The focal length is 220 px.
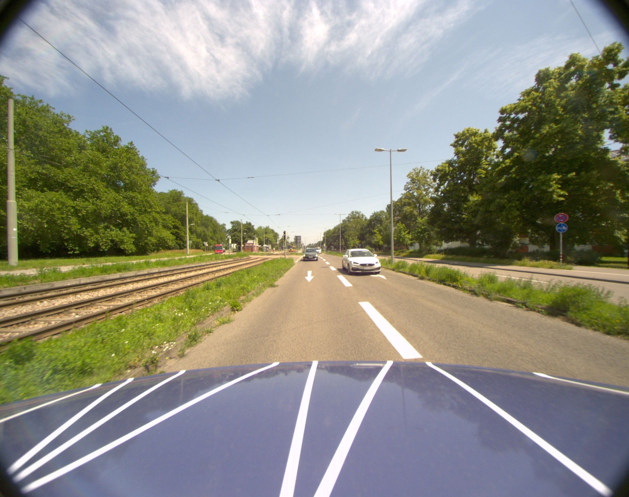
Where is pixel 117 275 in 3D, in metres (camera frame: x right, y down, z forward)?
(-10.56, 1.28, 11.76)

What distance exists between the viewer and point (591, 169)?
17.4 metres

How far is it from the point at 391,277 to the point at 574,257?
1719 cm

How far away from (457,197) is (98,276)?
37595 millimetres

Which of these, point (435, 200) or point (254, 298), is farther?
point (435, 200)

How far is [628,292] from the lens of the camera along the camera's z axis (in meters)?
8.27

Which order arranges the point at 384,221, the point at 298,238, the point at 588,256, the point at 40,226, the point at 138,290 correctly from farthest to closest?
the point at 384,221
the point at 298,238
the point at 40,226
the point at 588,256
the point at 138,290

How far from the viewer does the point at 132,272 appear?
41.2 feet

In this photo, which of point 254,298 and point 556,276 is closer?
point 254,298

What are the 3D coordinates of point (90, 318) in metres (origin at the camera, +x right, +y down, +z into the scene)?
(-5.42, 1.63, 5.30)

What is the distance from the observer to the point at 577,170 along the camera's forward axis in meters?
17.8

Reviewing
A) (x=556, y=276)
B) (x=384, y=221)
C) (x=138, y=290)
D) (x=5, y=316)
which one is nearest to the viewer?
(x=5, y=316)

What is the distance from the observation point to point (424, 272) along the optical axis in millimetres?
10019

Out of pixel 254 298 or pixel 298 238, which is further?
pixel 298 238

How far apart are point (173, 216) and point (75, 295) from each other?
259 ft

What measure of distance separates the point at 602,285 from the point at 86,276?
76.4 ft

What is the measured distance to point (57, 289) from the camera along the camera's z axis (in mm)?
8587

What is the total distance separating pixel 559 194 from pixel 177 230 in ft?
270

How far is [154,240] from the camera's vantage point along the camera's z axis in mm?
43442

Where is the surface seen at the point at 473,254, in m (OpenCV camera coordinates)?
(19.66, 0.39, 27.48)

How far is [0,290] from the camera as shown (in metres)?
7.31

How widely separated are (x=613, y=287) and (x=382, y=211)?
62.5 m

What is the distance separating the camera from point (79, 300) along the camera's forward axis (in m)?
7.02
